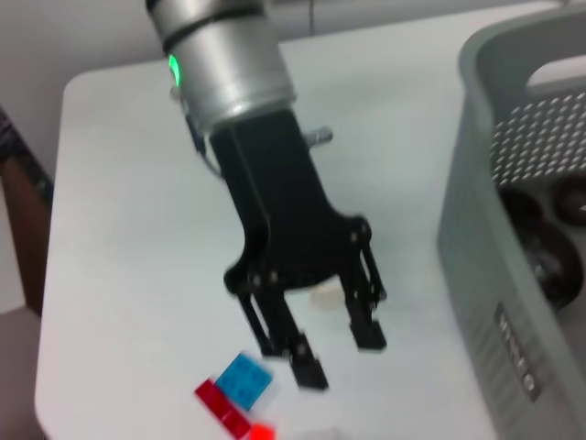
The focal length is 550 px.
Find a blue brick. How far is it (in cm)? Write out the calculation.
Pixel: (244, 379)
Edge pixels: (230, 398), (258, 364)
Size in pixels = √((258 - 230)² + (398 - 364)²) = 44 px
Actual size ≈ 3.1 cm
Distance from the camera = focal length × actual size / size in pixels = 550 × 3.1 / 44 = 38.8 cm
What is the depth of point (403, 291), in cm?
45.6
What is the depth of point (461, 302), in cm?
40.4
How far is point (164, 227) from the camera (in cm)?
50.9
